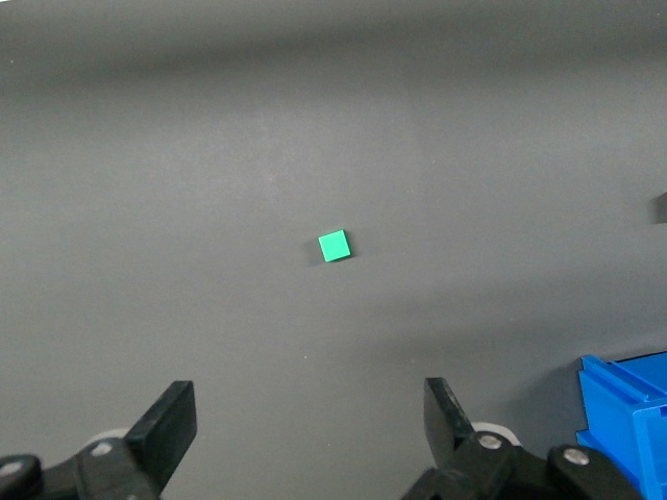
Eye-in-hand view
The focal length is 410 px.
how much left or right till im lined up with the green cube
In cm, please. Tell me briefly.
The TCP must translate sideways to align with the green cube, by 0.7 cm right.

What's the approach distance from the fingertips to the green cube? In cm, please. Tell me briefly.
The along-axis distance from the fingertips to the green cube works out to 39.6 cm.

